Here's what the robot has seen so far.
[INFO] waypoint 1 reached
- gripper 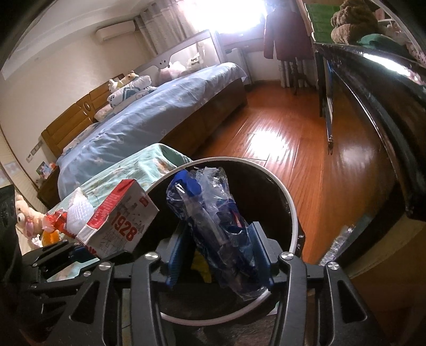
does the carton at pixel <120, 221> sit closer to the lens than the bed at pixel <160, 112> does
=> Yes.
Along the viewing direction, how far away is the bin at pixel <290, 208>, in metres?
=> 0.140 meters.
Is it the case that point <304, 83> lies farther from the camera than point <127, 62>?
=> No.
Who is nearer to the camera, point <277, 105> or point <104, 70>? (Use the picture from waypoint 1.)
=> Point <277, 105>.
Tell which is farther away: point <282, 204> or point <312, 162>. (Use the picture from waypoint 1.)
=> Point <312, 162>.
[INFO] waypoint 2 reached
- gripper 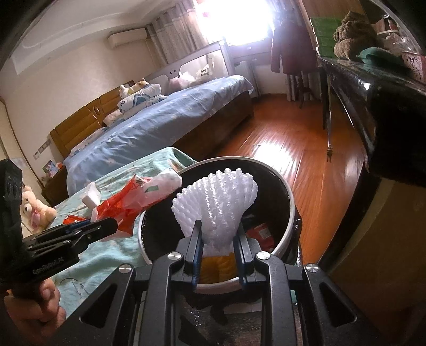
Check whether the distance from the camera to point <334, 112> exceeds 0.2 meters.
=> Yes.
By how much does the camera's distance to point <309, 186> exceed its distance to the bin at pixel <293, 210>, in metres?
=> 0.651 meters.
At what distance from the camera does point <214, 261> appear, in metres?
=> 0.210 meters.
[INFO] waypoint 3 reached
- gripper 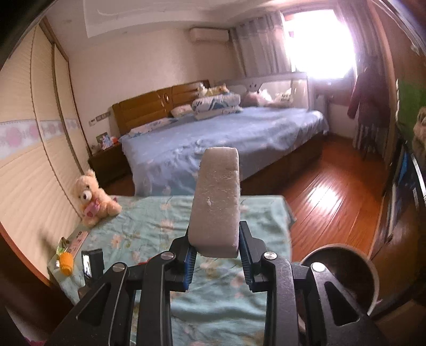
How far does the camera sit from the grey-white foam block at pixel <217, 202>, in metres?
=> 0.101 meters.
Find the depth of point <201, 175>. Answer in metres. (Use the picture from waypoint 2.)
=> 0.279 meters.
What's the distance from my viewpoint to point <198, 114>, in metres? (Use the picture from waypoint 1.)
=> 1.084 meters.
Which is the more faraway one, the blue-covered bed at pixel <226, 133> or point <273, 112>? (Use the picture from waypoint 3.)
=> Point <273, 112>.
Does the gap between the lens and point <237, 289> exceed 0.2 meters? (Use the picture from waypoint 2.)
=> No.
